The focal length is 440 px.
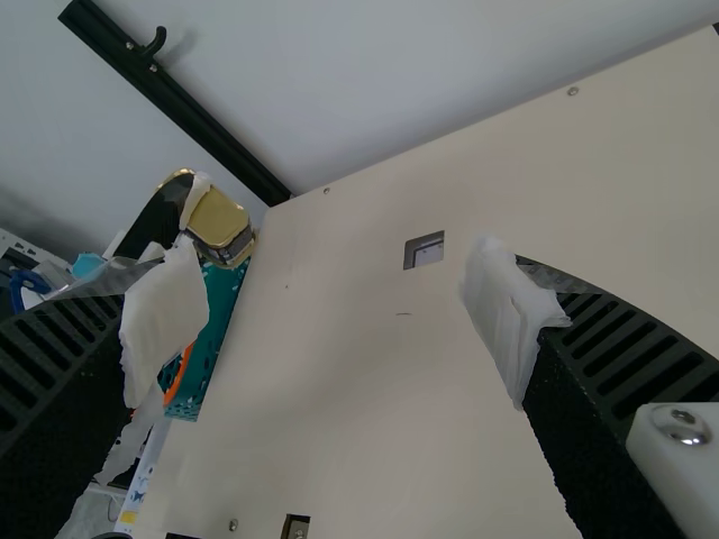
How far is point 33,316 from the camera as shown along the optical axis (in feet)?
0.269

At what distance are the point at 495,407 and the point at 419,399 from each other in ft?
0.289

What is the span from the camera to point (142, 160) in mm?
923

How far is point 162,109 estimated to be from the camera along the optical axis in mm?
766

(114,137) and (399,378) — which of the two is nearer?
(399,378)

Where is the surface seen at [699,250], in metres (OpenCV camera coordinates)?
(0.314, -0.017, 0.404)

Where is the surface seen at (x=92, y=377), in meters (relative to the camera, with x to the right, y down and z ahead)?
(-0.048, 0.020, 0.079)

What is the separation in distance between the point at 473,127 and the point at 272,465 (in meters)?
0.567

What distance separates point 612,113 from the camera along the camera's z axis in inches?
21.30

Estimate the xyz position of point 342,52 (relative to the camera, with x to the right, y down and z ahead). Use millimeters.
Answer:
(-28, -334, 675)

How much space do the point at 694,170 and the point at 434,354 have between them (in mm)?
331

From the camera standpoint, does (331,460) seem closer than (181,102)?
Yes

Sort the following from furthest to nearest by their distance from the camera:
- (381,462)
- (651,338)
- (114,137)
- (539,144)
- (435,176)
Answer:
(114,137) → (435,176) → (539,144) → (381,462) → (651,338)

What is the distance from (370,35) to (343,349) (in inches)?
18.09

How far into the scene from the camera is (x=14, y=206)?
1.134 meters

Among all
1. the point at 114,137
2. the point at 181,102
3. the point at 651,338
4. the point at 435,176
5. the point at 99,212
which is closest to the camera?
the point at 651,338

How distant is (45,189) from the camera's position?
1.056 meters

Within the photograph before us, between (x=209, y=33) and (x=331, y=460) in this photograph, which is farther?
(x=209, y=33)

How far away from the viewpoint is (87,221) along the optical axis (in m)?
1.147

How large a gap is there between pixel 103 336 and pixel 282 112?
0.763 meters

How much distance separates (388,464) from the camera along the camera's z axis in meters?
0.476

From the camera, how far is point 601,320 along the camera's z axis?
0.270 feet

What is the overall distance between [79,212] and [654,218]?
1.225 m
